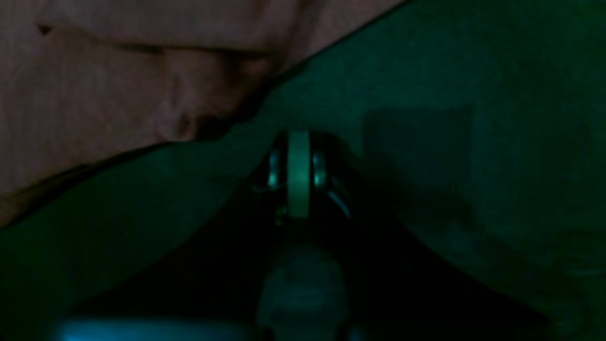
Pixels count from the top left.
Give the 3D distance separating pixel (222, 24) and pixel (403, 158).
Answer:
95 mm.
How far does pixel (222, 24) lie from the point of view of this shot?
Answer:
105 mm.
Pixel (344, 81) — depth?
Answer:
113 mm.
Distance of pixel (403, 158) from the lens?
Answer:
115 mm.
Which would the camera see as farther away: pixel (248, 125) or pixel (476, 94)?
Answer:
Pixel (248, 125).
